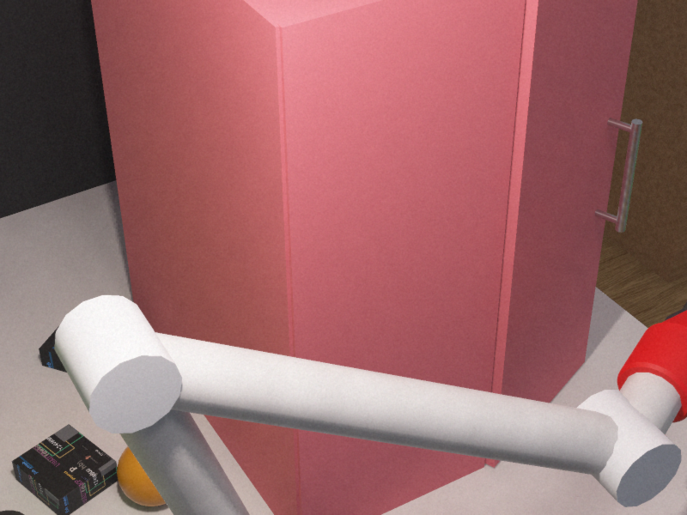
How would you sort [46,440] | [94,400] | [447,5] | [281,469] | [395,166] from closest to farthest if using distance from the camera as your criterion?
[94,400] → [447,5] → [395,166] → [281,469] → [46,440]

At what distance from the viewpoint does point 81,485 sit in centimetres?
134.7

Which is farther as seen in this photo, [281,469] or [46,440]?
[46,440]

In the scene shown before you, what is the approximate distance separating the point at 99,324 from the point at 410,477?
0.539 m

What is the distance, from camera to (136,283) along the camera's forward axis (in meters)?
1.554

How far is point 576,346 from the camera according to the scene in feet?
4.876

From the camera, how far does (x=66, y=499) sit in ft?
4.390

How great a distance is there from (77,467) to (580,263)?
59.1 centimetres

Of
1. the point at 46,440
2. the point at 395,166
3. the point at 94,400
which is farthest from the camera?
the point at 46,440

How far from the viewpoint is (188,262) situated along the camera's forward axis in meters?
1.333

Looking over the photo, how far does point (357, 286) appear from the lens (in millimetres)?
1141

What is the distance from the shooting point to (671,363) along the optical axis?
1119 mm

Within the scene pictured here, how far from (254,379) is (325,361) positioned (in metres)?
0.246

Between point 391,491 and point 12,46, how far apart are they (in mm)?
783

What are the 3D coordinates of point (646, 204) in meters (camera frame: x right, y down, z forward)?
(0.715, -0.125, 2.983)

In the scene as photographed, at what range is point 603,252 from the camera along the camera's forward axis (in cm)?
311.1

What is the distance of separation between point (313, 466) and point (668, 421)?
350mm

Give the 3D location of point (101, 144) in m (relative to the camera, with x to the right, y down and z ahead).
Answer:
(-0.347, -0.162, 1.815)

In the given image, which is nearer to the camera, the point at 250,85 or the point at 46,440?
the point at 250,85

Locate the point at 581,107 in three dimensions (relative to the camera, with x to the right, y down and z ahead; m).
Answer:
(0.231, -0.145, 1.224)

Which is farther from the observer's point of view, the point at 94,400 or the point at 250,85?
the point at 250,85

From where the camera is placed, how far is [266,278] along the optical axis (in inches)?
44.83

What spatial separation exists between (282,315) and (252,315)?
0.080 meters
